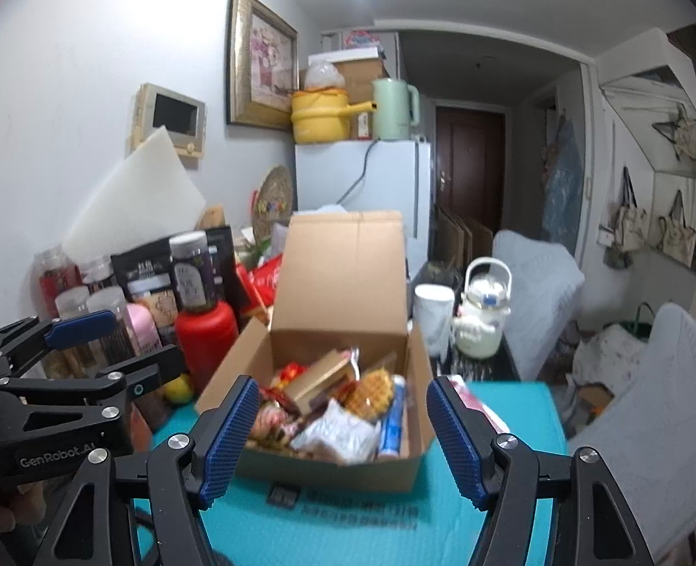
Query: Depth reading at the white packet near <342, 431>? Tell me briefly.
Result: 340 mm, roughly.
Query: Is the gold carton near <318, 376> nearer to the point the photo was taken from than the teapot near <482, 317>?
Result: yes
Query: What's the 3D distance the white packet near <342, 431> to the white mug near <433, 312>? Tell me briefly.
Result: Roughly 298 mm in a straight line.
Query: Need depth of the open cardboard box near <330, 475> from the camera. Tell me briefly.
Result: Depth: 285 mm.
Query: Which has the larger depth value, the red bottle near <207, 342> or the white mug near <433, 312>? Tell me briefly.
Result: Looks like the white mug.
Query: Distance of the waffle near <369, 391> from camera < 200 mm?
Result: no
